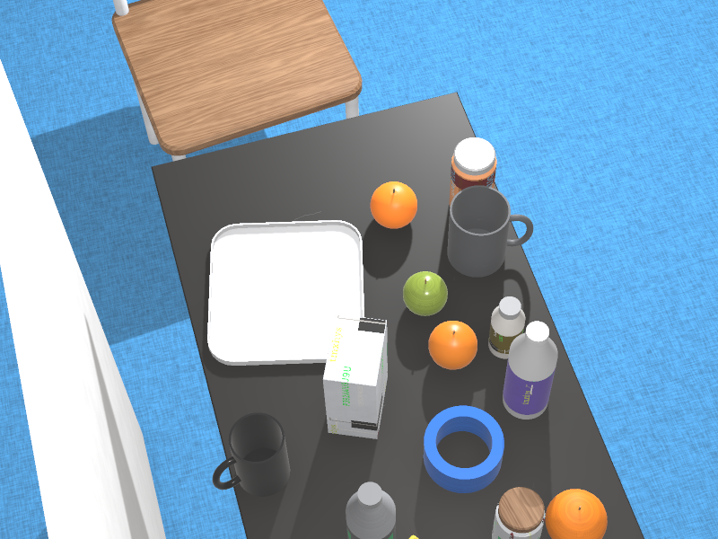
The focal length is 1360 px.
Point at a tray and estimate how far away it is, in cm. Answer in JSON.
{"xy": [282, 290], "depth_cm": 200.7}
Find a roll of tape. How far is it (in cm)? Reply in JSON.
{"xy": [473, 425], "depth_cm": 186.2}
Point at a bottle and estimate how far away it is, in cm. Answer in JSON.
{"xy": [505, 326], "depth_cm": 187.2}
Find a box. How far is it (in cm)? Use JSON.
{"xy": [355, 375], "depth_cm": 175.0}
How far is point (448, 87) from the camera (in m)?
3.380
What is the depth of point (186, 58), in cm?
285.0
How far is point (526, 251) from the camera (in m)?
3.123
